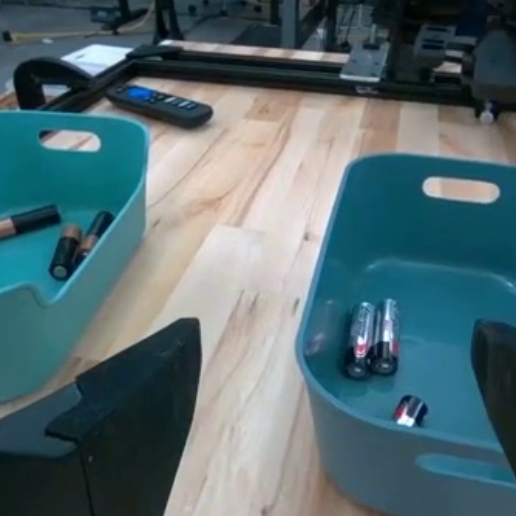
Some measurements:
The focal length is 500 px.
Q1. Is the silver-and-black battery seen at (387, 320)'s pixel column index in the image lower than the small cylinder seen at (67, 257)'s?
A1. No

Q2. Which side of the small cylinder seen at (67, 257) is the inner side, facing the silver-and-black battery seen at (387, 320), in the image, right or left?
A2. Right

